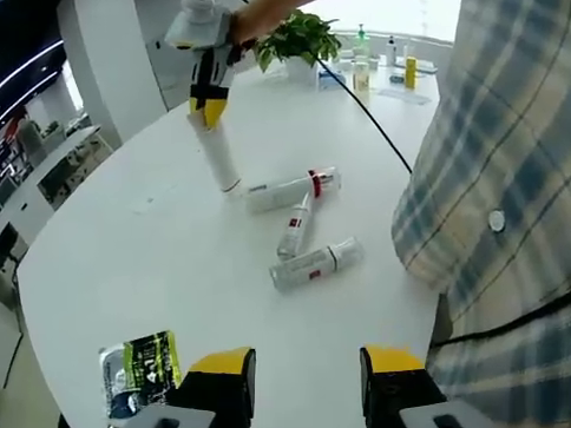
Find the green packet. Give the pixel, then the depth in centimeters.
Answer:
(142,367), 24.9 centimeters

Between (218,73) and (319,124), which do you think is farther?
(319,124)

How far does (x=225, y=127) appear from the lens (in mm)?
723

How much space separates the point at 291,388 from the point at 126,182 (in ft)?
2.240

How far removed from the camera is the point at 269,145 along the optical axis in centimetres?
58.5

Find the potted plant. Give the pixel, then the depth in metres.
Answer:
(299, 38), 0.819 metres

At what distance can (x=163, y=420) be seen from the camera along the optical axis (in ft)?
0.148

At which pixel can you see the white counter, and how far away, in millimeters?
(151, 242), 419 millimeters

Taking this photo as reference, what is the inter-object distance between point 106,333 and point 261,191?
14.01 inches

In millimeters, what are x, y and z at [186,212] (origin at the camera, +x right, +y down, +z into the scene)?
(-192, -5, 458)

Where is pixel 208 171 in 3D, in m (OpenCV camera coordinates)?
(-0.179, -0.099, 0.552)

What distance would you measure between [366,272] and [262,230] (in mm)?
172

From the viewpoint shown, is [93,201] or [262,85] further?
[262,85]

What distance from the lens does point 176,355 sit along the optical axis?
262 mm

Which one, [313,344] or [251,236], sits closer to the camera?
[313,344]

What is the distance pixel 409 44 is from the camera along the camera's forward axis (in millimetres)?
1578

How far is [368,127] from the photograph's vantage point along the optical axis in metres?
0.586

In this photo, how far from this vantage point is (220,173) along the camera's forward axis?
0.411 m

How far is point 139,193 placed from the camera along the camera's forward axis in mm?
555

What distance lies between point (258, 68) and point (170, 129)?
0.864 metres
